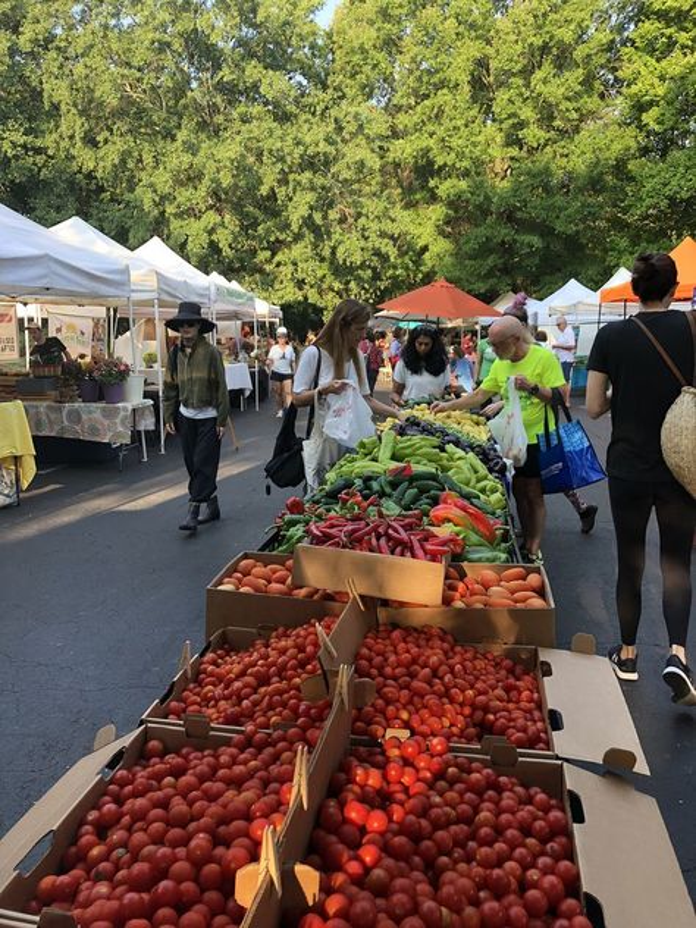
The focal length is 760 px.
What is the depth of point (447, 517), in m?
3.955
